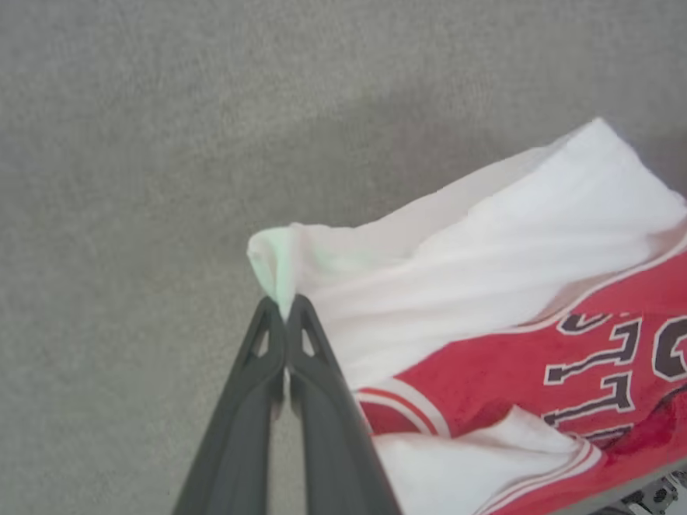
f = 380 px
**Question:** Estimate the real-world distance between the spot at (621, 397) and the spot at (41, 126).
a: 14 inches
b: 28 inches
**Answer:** a: 14 inches

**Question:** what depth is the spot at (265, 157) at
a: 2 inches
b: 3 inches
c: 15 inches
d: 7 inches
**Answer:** d: 7 inches

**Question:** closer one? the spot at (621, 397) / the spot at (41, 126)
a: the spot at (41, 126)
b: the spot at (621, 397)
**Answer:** a: the spot at (41, 126)

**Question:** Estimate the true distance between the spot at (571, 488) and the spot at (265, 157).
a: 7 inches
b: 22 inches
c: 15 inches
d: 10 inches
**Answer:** d: 10 inches

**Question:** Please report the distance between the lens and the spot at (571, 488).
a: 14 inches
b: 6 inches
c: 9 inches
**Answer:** c: 9 inches

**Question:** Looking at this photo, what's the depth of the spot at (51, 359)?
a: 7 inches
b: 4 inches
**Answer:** a: 7 inches

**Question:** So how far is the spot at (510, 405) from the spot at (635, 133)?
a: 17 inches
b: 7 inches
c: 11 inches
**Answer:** b: 7 inches

